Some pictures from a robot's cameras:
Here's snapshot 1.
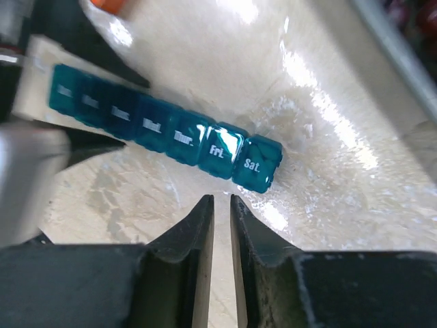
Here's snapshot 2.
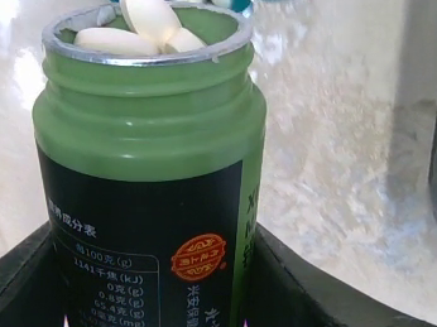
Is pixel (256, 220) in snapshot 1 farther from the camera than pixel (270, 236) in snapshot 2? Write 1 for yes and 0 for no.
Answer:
0
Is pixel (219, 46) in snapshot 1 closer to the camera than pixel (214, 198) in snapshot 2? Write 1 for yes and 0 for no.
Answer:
0
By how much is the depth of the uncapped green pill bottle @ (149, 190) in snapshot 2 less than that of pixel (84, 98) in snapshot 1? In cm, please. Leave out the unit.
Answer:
12.9
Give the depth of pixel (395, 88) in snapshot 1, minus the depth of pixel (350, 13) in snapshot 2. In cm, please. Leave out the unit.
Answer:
-3.9
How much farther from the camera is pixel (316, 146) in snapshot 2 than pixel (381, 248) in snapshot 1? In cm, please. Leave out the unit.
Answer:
4.4
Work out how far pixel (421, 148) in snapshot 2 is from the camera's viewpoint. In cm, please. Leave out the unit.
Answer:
27.2
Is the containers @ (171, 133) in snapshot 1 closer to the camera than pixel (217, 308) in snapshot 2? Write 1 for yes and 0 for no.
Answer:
0
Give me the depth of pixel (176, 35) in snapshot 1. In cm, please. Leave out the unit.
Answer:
21.5
